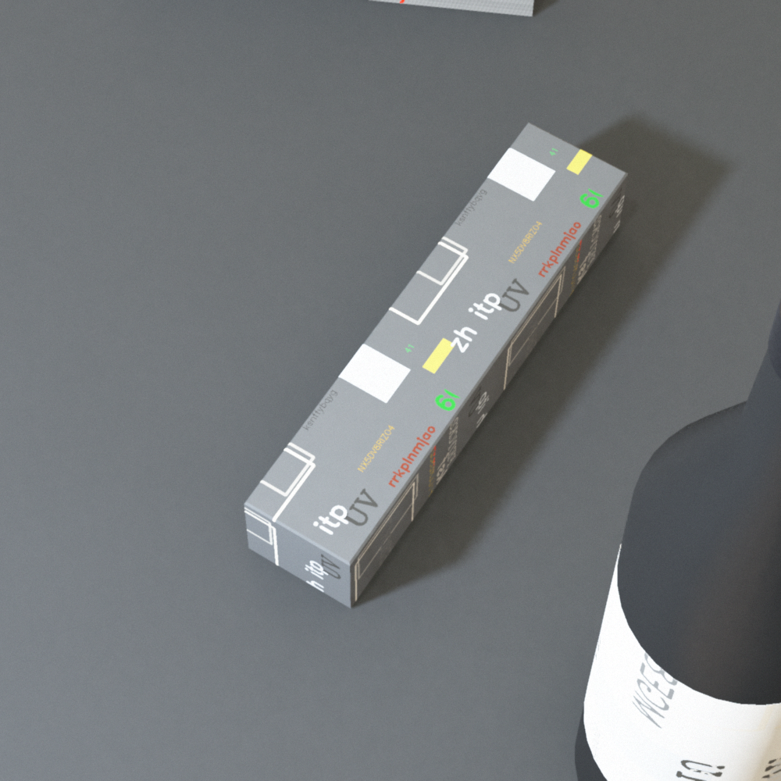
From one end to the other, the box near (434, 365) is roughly 8 inches.
